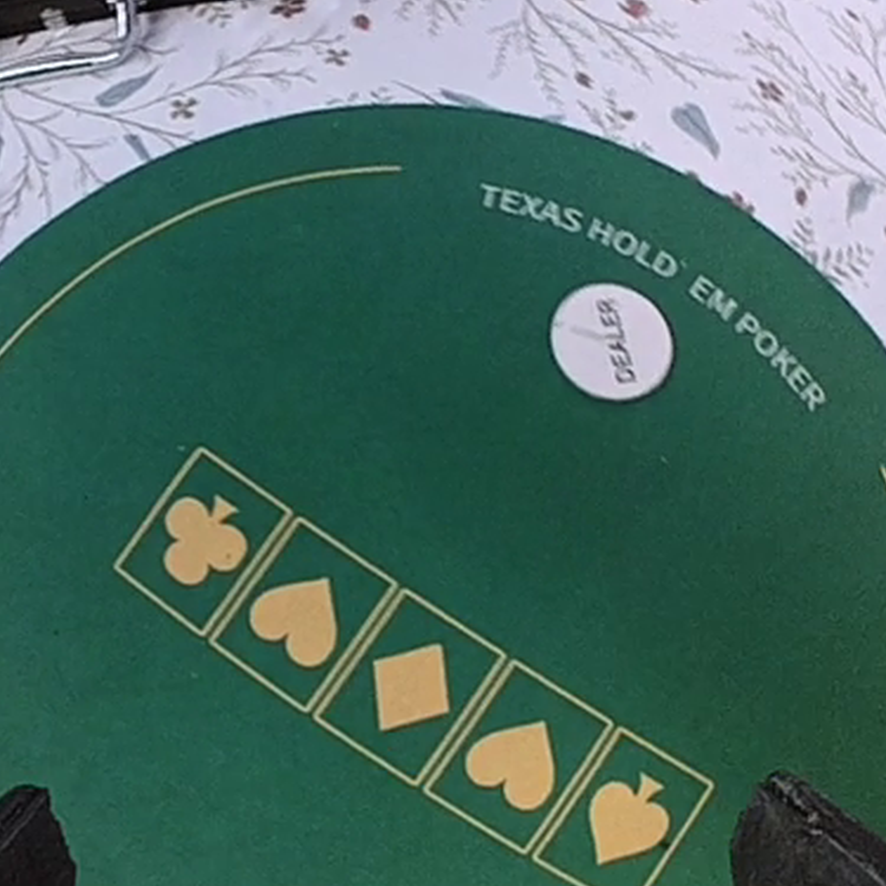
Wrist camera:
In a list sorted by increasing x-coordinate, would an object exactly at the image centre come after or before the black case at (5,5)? after
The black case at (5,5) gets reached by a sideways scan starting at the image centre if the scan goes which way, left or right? left
